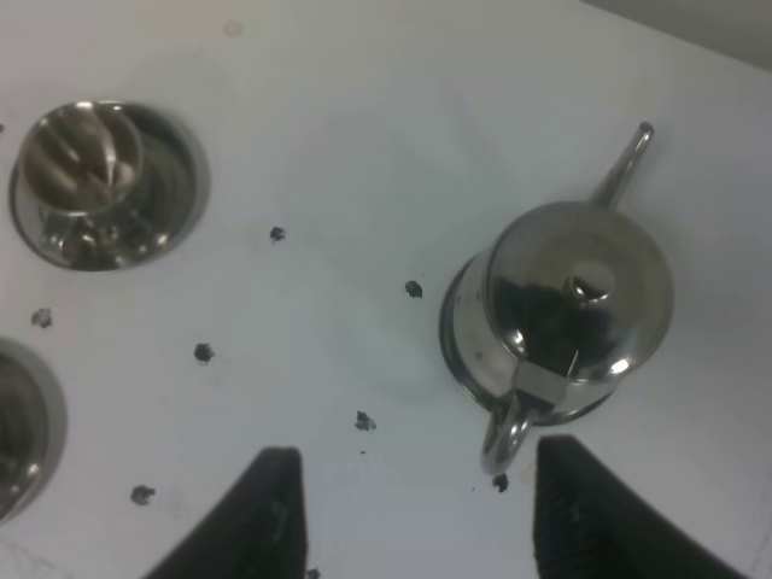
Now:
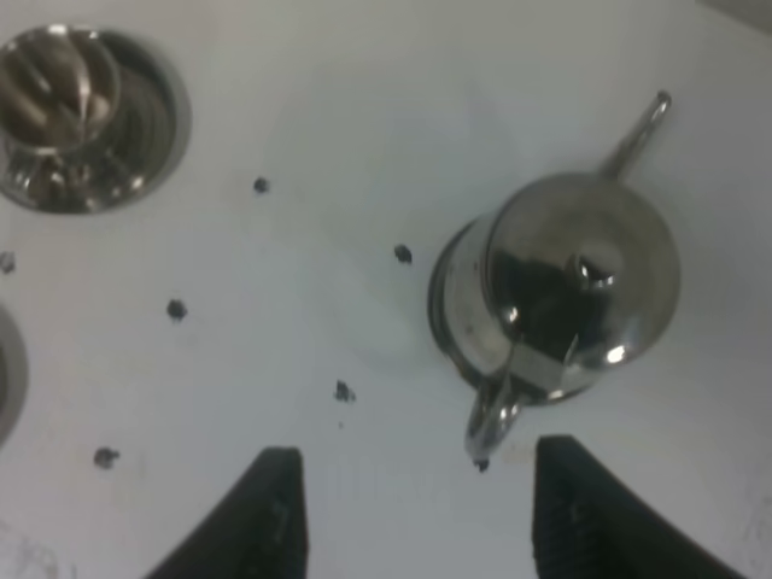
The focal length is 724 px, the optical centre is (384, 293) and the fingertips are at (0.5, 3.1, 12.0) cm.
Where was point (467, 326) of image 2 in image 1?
[476, 351]
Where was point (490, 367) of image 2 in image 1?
[500, 388]
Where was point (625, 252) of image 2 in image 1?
[617, 271]
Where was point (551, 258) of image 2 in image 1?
[548, 282]
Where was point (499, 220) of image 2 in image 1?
[497, 249]
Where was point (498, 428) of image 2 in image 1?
[510, 444]
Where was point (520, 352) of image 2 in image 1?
[525, 369]
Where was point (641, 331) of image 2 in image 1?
[640, 343]
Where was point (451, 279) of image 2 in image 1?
[458, 309]
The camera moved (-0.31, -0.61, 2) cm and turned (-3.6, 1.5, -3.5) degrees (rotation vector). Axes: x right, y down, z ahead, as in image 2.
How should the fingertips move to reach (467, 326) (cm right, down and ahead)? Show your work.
In image 1: (476, 351)
Lens distortion: small
Without the rotation = (476, 351) rotated by (3.6, -1.5, 3.5) degrees = (454, 310)
Shift in y = 310 - 326 = -16 px
Pixels from centre = 310 - 293 = 17 px
Depth = (focal length · move down - pixels from centre · move ahead) / shift = (724 · (-0.61) - 17 · 2) / (-16) = (-441.64 - 34) / (-16) = -475.64 / (-16) = 29.7 cm
Right of the camera = (x - centre x) · depth / focal length = (467 - 384) · 29.7 / 724 = 3.4 cm
Down from the camera = (y - centre y) · depth / focal length = (326 - 293) · 29.7 / 724 = 1.4 cm
From the fingertips = (right, down, depth) - fingertips = (3.4, 1.4, 29.7) - (0.5, 3.1, 12.0) = (2.9, -1.7, 17.7) cm
Between the fingers? no
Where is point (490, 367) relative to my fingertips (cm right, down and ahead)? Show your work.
In image 1: (500, 388)
Lens distortion: small
Without the rotation = (500, 388) rotated by (3.6, -1.5, 3.5) degrees = (475, 348)
Shift in y = 348 - 367 = -19 px
Pixels from centre = 348 - 293 = 55 px
Depth = (focal length · move down - pixels from centre · move ahead) / shift = (724 · (-0.61) - 55 · 2) / (-19) = (-441.64 - 110) / (-19) = -551.64 / (-19) = 29.0 cm
Right of the camera = (x - centre x) · depth / focal length = (490 - 384) · 29.0 / 724 = 4.2 cm
Down from the camera = (y - centre y) · depth / focal length = (367 - 293) · 29.0 / 724 = 3.0 cm
From the fingertips = (right, down, depth) - fingertips = (4.2, 3.0, 29.0) - (0.5, 3.1, 12.0) = (3.7, -0.1, 17.0) cm
Between the fingers? no
